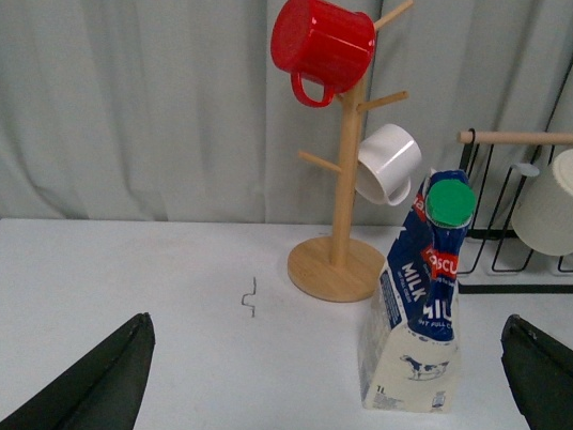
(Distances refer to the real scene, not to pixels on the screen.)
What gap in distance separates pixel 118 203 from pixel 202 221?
0.405 ft

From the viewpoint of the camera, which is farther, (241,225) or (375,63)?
(241,225)

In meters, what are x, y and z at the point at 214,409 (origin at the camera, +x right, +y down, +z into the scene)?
(-0.063, 0.170, 0.367)

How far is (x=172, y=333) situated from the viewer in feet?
1.46

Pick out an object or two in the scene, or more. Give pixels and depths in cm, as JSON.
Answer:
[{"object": "milk", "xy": [418, 303], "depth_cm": 31.1}]

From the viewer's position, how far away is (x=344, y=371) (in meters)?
0.40

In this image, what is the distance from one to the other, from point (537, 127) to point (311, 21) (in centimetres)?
34.7

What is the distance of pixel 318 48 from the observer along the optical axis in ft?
1.17

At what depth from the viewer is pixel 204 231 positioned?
618 millimetres

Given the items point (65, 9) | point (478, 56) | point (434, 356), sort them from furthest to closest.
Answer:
point (478, 56), point (65, 9), point (434, 356)

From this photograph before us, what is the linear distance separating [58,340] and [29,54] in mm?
327

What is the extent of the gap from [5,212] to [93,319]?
294mm

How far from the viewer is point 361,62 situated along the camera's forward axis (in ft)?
1.24

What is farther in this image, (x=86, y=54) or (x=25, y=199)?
(x=25, y=199)

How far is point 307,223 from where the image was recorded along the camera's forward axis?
636mm

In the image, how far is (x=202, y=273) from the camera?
533 millimetres

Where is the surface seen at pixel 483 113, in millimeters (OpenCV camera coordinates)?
(246, -126, 538)

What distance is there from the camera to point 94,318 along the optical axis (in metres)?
0.46
